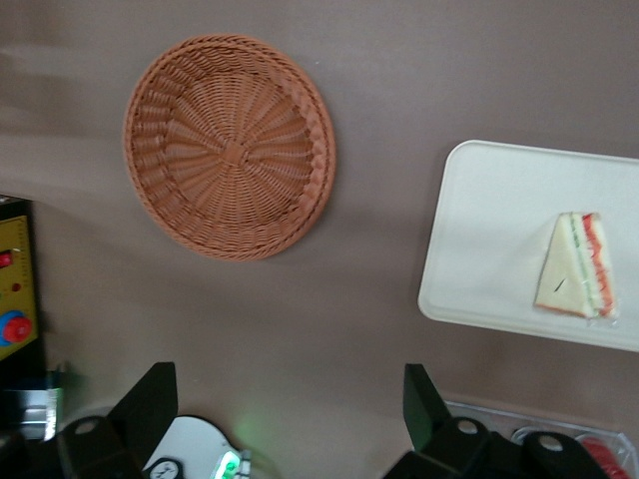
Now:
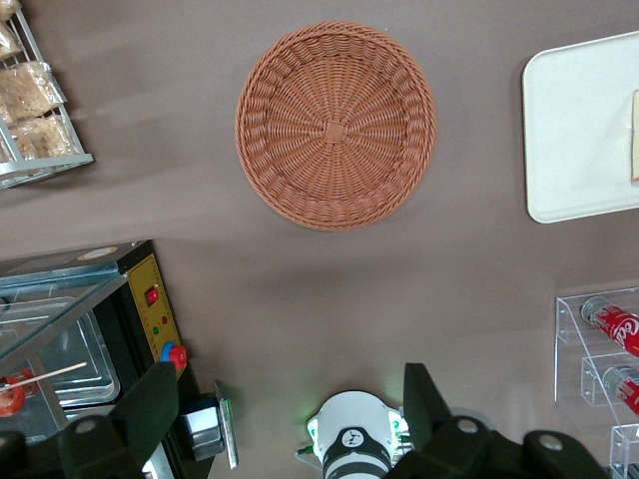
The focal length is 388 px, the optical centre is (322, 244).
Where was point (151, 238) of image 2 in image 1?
[30, 198]
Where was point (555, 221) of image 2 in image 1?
[444, 320]
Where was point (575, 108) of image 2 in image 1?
[495, 210]
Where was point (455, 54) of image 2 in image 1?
[383, 112]
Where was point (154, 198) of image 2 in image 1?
[42, 159]
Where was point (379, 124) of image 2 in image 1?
[283, 160]
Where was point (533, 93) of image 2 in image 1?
[455, 180]
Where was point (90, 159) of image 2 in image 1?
out of view
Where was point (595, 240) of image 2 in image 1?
[482, 353]
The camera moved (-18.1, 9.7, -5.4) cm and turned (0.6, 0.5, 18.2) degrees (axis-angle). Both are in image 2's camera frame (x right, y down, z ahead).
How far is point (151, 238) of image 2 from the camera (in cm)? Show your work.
In image 1: (30, 198)
Lens distortion: small
Without the rotation = (30, 198) rotated by (-0.6, -0.5, -18.2) degrees = (26, 296)
Parallax in x = 26 − 151 = -125 px
Pixels from centre = 26 − 322 = -296 px
Depth = (focal length × move right − pixels from centre × move ahead) / parallax = (388 × (-18.1) − (-296) × (-5.4)) / (-125) = (-7022.8 − 1598.4) / (-125) = -8621.2 / (-125) = 69.0 cm
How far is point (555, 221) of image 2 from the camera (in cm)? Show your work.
In image 1: (444, 320)
Lens distortion: small
Without the rotation = (444, 320) rotated by (-0.6, -0.5, -18.2) degrees = (459, 283)
Parallax in x = 459 − 555 = -96 px
Pixels from centre = 459 − 322 = 137 px
Depth = (focal length × move right − pixels from centre × move ahead) / parallax = (388 × (-18.1) − 137 × (-5.4)) / (-96) = (-7022.8 − (-739.8)) / (-96) = -6283 / (-96) = 65.4 cm
